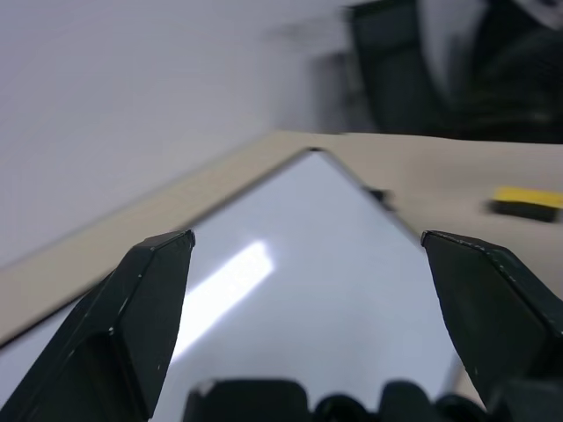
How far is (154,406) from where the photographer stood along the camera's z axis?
0.070 metres

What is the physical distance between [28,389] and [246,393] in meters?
0.033

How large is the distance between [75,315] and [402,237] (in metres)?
0.279

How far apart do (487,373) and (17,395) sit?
0.285ft

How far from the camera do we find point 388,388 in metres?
0.061

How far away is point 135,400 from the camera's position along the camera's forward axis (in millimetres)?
65

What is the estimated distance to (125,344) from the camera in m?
0.061

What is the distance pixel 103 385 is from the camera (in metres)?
0.059

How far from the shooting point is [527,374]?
63 mm

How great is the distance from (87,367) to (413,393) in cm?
5.5

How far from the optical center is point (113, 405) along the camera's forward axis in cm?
6.2

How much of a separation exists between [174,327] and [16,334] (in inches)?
4.88

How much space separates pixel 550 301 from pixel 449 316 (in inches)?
1.08

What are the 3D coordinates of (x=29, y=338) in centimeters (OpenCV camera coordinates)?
(-11.6, 5.8, 15.7)

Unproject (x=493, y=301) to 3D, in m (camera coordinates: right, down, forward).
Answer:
(0.045, 0.019, 0.072)

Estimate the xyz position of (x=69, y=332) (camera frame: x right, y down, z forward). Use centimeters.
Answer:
(-3.6, 2.1, 5.8)

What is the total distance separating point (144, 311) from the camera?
67 millimetres

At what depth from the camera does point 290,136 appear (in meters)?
0.784
